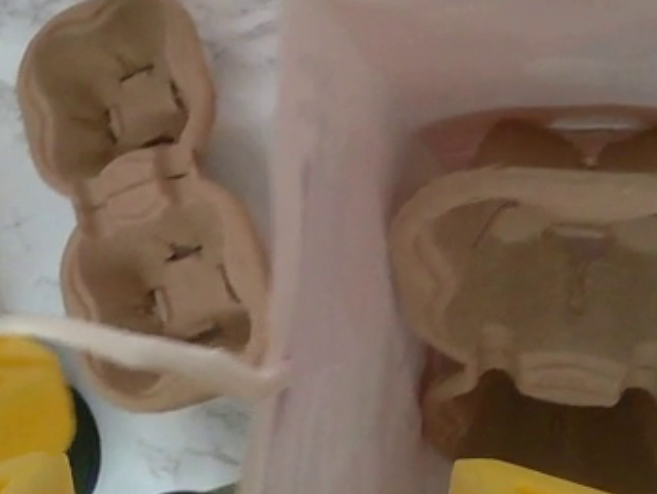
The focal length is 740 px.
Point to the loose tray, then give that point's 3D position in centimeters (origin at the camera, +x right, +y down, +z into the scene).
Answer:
(141, 220), at (-9.3, -1.3, 35.9)

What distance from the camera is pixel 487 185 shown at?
20.2 cm

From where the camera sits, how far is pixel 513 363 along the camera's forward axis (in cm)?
26.0

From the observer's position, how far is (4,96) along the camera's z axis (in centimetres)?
44.5

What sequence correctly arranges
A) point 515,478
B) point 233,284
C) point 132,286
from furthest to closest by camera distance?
point 132,286, point 233,284, point 515,478

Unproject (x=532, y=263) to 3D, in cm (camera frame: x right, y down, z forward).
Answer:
(6.5, 0.5, 24.8)

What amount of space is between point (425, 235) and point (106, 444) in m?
0.27

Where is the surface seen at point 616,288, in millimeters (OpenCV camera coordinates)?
(92, 13, 247)

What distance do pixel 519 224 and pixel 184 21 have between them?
20.6 centimetres

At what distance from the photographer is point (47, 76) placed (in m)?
0.39

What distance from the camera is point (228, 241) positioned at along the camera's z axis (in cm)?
34.3

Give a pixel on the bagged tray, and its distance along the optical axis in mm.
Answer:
(595, 267), 249 mm

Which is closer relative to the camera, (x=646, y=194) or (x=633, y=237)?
(x=646, y=194)

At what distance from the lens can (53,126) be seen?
0.38 metres

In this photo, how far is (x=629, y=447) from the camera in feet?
0.99

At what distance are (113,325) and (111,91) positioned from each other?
0.451ft

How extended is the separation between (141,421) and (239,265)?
0.12 meters

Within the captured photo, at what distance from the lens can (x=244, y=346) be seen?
369 millimetres

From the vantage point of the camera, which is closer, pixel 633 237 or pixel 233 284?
pixel 633 237
